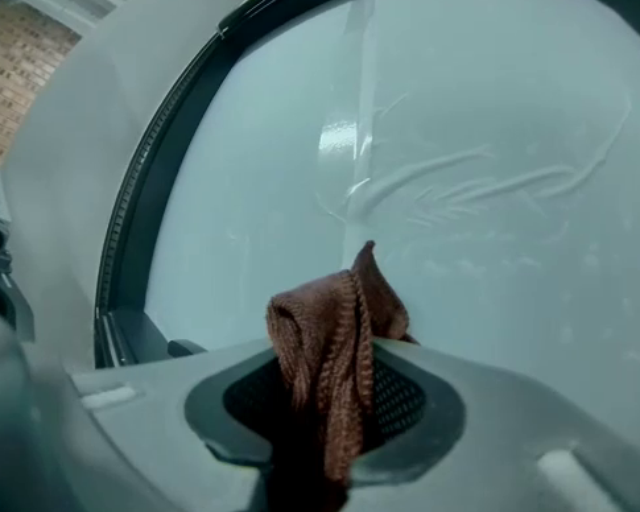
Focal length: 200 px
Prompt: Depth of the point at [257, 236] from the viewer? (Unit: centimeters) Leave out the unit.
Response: 17.4

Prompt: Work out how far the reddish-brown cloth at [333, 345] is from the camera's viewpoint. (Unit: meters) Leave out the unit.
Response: 0.079

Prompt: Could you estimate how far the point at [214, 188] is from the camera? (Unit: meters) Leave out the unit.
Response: 0.237

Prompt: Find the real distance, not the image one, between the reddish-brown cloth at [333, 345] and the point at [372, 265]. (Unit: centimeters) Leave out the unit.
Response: 4.3

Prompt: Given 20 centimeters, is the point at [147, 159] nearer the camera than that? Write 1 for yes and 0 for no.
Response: 0

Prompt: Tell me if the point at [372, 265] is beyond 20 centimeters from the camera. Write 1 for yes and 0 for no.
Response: 0

